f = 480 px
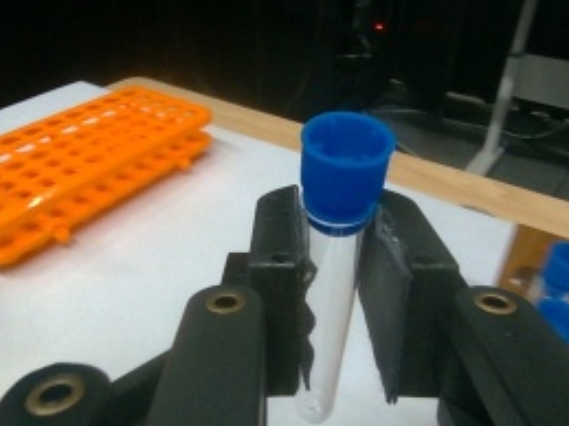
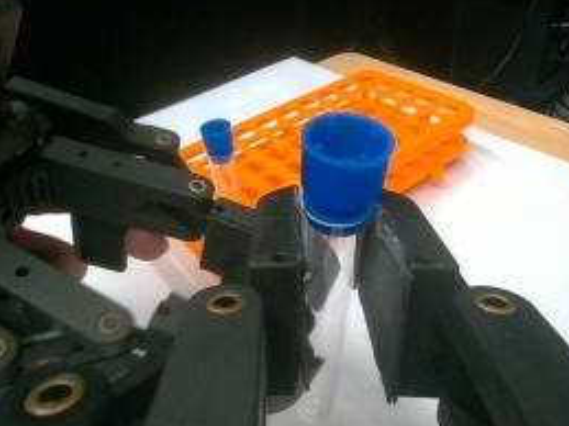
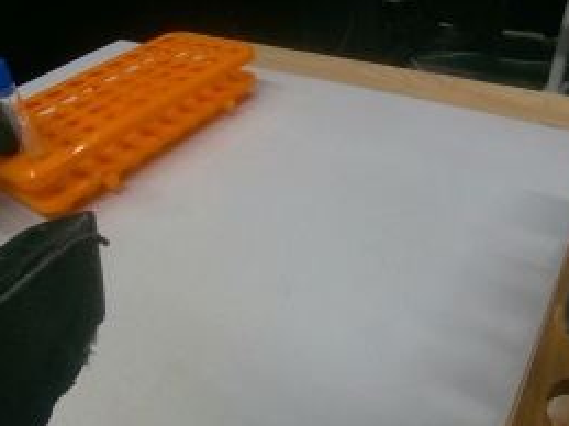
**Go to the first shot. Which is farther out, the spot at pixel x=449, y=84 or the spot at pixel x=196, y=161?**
the spot at pixel x=449, y=84

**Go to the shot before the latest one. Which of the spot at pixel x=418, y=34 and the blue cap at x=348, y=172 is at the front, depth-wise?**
the blue cap at x=348, y=172

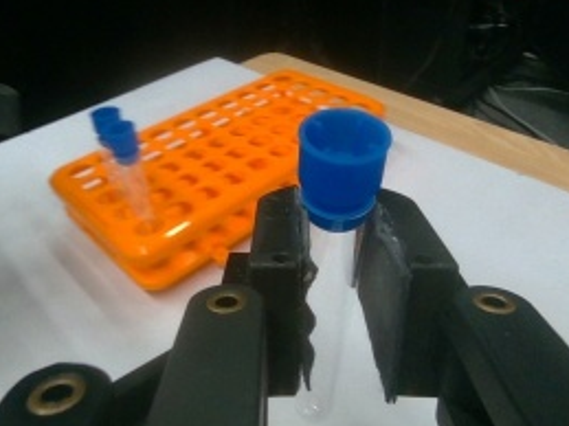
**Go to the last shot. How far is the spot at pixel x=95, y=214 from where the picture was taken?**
0.301 m

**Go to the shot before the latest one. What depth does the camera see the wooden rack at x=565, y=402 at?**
0.130 m

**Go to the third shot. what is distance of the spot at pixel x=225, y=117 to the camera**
0.447 m

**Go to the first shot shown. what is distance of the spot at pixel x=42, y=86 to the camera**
1.267 m

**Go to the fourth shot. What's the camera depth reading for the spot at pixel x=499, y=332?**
0.062 m

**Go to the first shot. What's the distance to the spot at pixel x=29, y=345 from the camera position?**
0.301 m

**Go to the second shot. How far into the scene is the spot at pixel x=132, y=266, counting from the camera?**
0.339 m

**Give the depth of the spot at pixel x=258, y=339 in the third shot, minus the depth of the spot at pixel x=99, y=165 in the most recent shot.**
-0.092 m

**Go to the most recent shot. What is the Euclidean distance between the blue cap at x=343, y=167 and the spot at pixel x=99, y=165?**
0.309 m

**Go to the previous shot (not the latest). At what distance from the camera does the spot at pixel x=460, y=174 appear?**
0.340 m

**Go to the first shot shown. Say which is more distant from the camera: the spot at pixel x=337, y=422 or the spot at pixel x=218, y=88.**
the spot at pixel x=218, y=88

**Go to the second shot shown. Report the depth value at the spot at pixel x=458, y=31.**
1.423 m

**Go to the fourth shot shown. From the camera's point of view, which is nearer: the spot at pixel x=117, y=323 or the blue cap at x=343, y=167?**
the blue cap at x=343, y=167

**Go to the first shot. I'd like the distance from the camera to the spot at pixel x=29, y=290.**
0.340 m

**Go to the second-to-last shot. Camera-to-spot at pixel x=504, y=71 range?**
1.793 m

